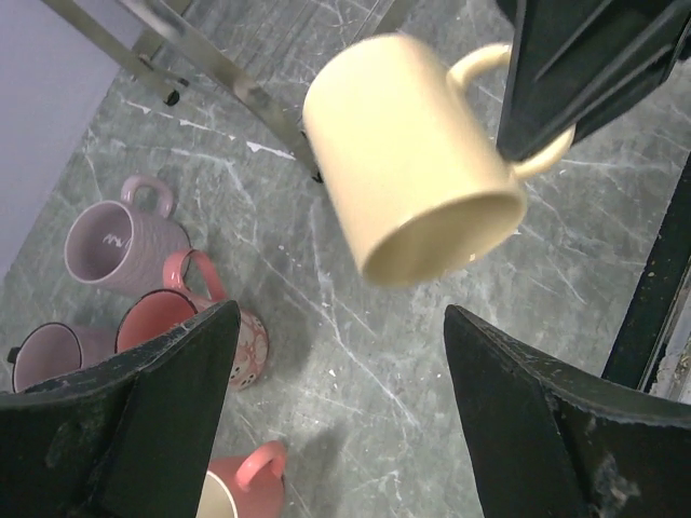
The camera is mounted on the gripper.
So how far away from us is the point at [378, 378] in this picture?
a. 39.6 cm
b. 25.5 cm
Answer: a
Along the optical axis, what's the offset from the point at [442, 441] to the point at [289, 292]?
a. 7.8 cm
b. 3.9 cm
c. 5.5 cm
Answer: a
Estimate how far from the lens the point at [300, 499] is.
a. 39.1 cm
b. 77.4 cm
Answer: a
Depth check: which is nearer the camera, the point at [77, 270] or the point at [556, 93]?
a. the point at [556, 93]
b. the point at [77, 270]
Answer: a
